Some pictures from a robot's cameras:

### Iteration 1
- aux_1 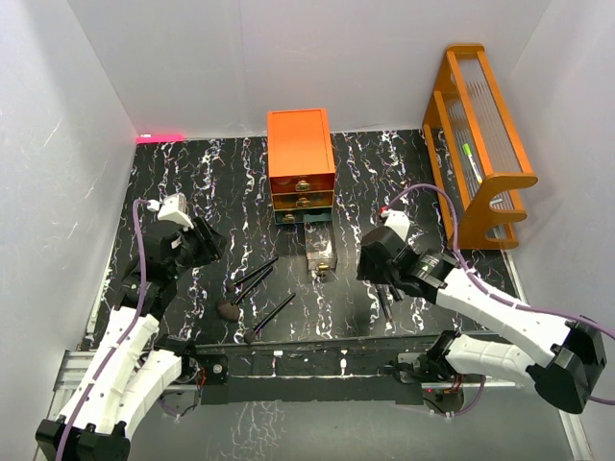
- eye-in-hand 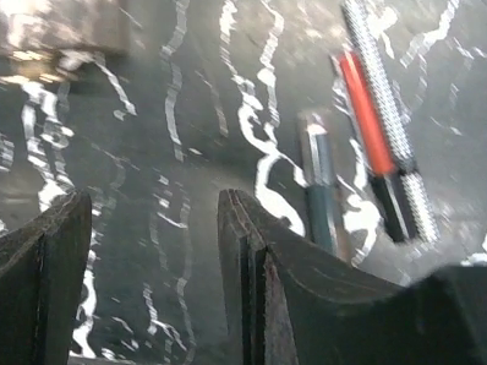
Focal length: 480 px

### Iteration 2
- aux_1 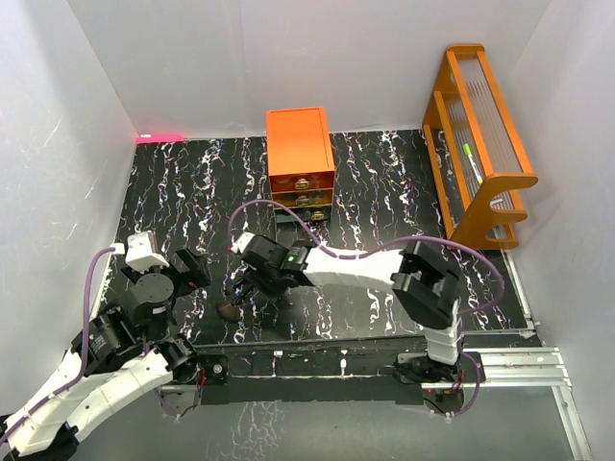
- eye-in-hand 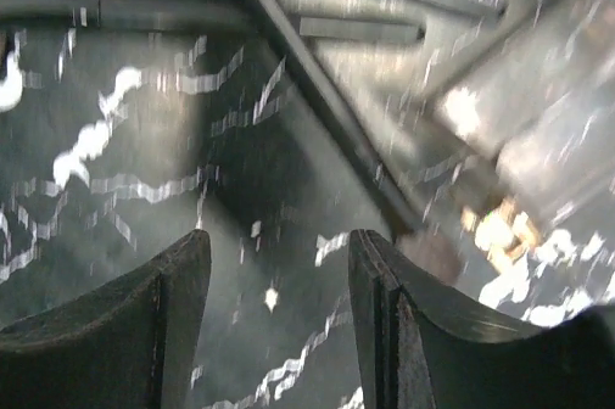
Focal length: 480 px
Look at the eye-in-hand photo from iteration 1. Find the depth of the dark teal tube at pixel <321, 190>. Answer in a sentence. The photo places the dark teal tube at pixel <321, 190> at a depth of 10.3 inches.
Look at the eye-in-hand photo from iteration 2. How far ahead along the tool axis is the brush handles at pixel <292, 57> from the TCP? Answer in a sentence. Along where the gripper points, the separation between its tips and the brush handles at pixel <292, 57> is 2.4 inches.
